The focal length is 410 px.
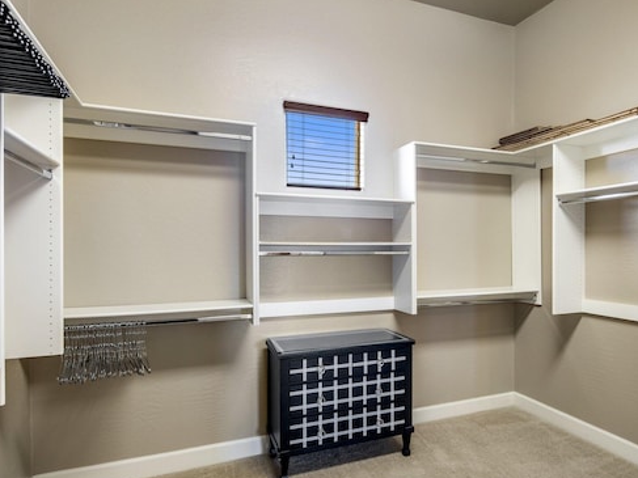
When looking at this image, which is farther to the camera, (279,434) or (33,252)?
(279,434)

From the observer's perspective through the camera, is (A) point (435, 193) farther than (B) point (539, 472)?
Yes

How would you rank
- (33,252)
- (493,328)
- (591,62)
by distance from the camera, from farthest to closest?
(493,328), (591,62), (33,252)

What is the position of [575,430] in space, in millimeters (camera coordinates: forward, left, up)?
(2700, -1802, -1342)

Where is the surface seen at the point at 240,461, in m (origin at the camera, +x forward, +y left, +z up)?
(2.55, 0.48, -1.39)

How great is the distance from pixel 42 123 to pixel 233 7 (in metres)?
1.37

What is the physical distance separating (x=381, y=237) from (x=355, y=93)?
104 centimetres

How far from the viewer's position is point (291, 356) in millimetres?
2311

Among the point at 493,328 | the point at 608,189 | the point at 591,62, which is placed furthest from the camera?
the point at 493,328

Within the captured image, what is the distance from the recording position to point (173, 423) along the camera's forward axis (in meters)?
2.51

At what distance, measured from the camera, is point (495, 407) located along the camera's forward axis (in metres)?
3.19

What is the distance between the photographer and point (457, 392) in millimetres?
3110

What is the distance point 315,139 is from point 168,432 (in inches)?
81.8

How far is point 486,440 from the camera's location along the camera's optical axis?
267cm

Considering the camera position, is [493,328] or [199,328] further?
[493,328]

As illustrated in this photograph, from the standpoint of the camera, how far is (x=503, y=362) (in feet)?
10.7

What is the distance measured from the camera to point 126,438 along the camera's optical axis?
95.6 inches

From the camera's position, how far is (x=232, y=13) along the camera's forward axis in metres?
2.66

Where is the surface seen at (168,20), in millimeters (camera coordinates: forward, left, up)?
(2555, 885, 1297)

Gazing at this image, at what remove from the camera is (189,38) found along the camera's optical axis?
8.49 ft

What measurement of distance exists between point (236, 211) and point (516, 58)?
8.72ft

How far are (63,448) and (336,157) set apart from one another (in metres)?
2.37

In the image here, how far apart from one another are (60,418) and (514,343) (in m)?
3.21
